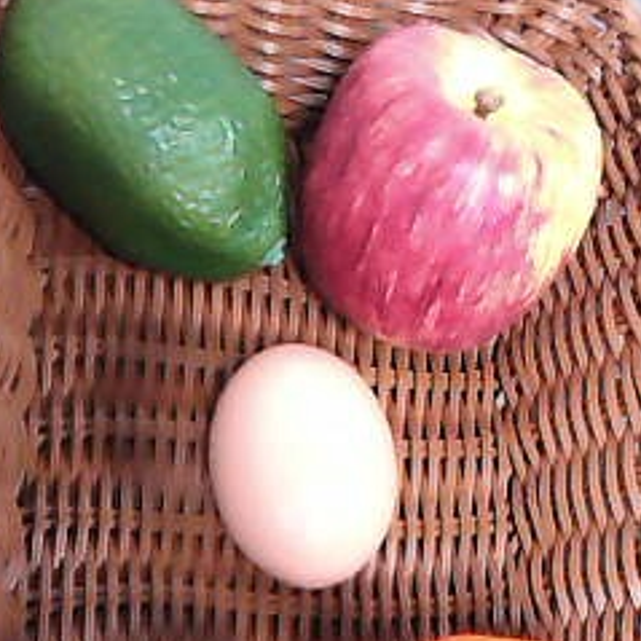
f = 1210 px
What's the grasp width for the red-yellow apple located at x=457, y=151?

It measures about 2.6 inches.

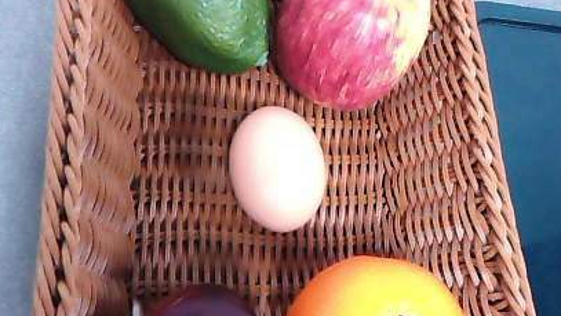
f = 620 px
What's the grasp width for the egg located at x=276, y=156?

It measures about 1.7 inches.

